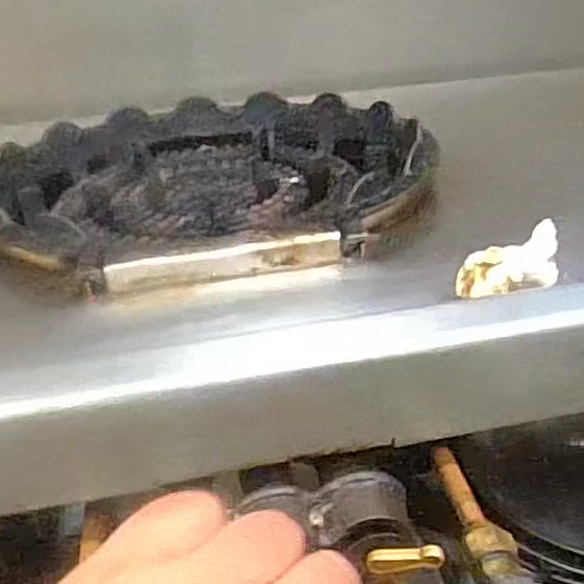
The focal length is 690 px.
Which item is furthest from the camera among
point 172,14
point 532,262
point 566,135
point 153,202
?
point 172,14

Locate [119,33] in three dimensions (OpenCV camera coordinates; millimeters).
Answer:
(-193, -287, 833)

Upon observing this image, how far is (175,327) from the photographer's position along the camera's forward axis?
334 millimetres

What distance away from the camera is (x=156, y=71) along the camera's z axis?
851 mm

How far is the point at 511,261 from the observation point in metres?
0.310

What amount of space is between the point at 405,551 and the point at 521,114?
2.192ft

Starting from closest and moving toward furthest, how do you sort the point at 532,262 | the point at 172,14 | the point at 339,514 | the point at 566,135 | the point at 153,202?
the point at 339,514
the point at 532,262
the point at 153,202
the point at 566,135
the point at 172,14

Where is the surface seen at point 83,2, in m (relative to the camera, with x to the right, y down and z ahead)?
(-0.227, -0.313, 0.818)

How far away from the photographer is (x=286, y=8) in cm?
83.0

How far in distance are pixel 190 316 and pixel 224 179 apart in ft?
0.818

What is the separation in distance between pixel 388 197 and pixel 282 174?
0.155 m

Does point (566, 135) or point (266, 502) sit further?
point (566, 135)

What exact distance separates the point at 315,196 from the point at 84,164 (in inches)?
8.26

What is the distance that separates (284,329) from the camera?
324 mm

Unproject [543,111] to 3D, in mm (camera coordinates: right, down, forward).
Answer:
(275, -194, 773)

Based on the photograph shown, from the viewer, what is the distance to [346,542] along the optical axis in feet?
0.828

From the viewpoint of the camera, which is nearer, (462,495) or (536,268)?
(462,495)

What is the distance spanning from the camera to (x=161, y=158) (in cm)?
62.4

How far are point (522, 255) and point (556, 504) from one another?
0.610m

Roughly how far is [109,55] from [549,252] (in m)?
0.670

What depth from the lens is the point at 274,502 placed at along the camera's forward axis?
0.268 meters

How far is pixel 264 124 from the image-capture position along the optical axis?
653 millimetres
